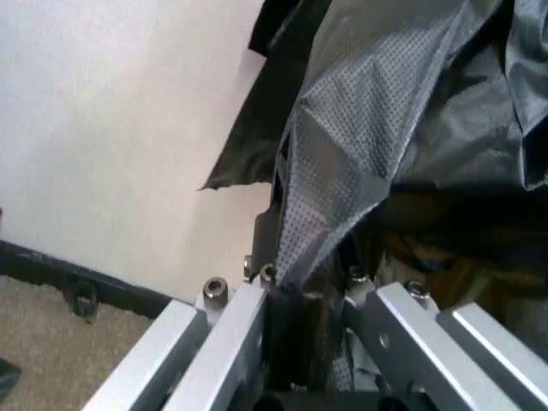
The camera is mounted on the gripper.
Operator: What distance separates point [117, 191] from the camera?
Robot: 36.8 cm
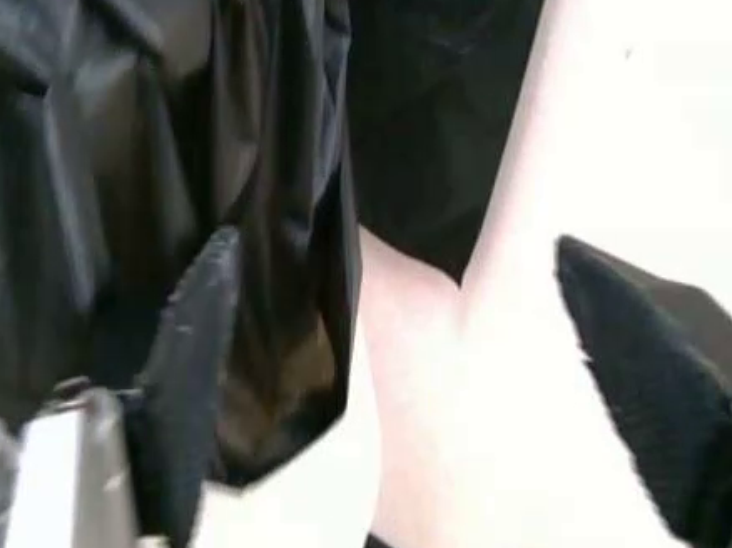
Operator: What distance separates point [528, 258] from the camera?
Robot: 39.1 cm
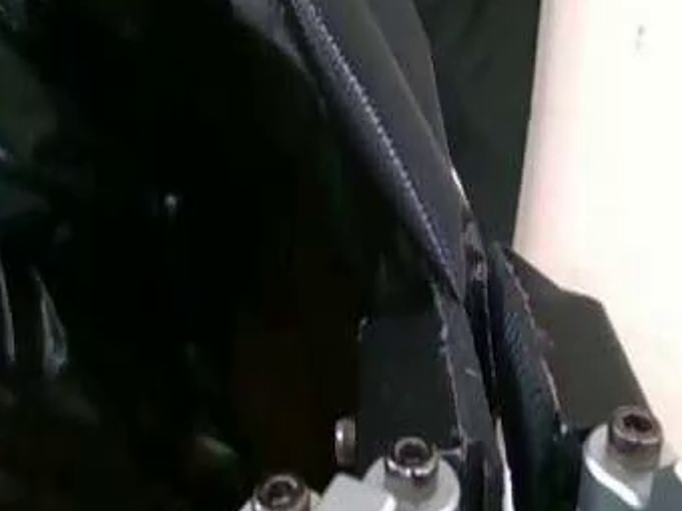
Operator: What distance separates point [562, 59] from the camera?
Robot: 35.9 cm
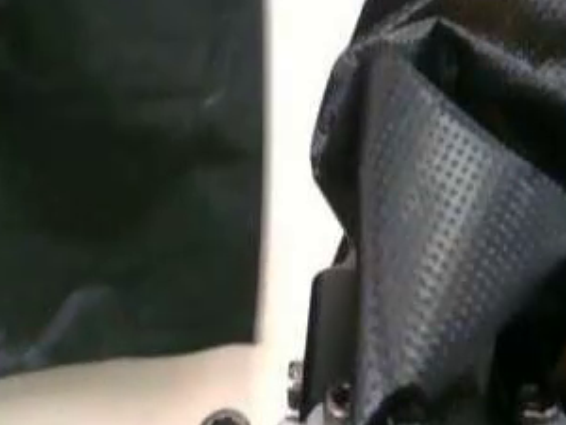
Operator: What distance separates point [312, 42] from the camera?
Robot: 43.2 cm
